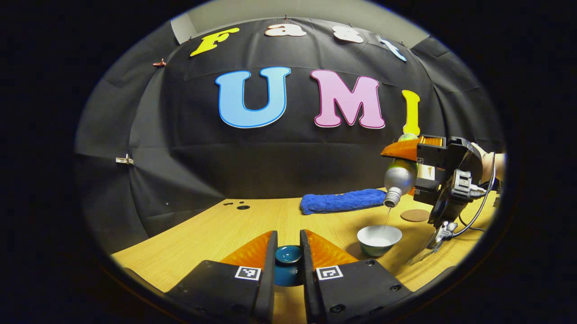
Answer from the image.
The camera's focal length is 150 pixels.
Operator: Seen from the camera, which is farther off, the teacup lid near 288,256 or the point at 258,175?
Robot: the point at 258,175
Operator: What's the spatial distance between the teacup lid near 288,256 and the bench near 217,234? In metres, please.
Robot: roughly 0.293 metres
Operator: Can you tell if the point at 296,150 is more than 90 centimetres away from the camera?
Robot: no
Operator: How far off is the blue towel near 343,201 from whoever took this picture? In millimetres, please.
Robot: roughly 470 millimetres
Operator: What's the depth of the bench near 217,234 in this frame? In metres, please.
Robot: roughly 0.298 metres
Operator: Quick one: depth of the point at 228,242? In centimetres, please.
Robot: roughly 26.3 centimetres
